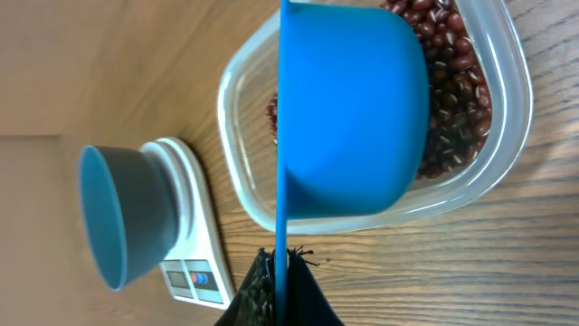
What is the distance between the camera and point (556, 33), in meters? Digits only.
0.134
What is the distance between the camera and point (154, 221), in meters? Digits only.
0.301
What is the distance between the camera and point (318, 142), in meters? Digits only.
0.087
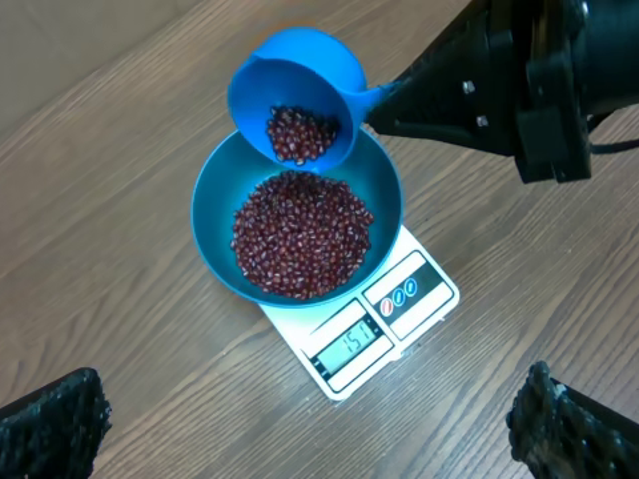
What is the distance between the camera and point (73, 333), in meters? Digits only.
0.419
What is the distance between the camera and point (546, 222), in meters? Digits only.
0.428
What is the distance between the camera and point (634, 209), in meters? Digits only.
0.427
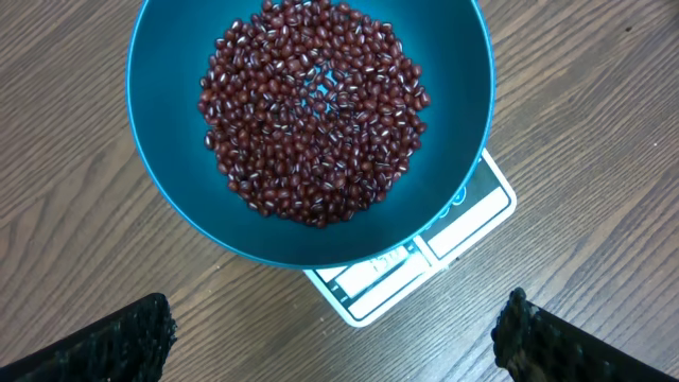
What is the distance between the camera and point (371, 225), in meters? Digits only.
0.190
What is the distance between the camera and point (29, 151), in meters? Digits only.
0.257
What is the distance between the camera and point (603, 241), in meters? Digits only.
0.263
